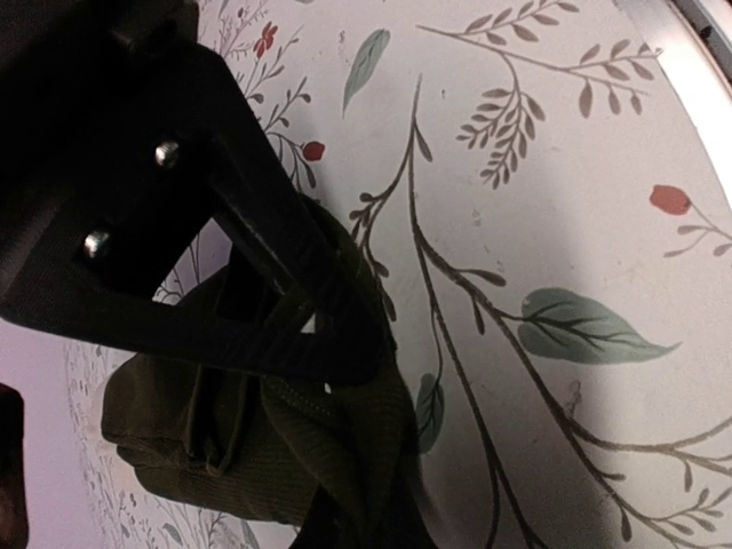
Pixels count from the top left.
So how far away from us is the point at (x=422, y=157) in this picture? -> 9.8 cm
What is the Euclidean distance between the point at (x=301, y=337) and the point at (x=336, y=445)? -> 3.0 cm
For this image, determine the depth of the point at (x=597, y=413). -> 6.6 cm
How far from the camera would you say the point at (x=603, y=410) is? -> 6.5 cm
